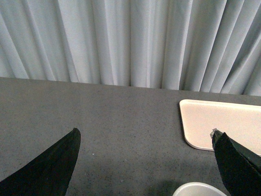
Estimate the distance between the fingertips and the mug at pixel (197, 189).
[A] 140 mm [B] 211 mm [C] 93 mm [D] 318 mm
B
